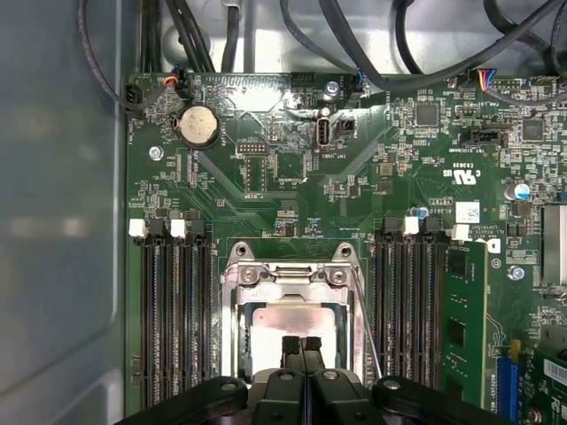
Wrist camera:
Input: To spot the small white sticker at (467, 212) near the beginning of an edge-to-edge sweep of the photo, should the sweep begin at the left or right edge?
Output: Right.
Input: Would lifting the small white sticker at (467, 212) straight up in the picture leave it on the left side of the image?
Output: No.
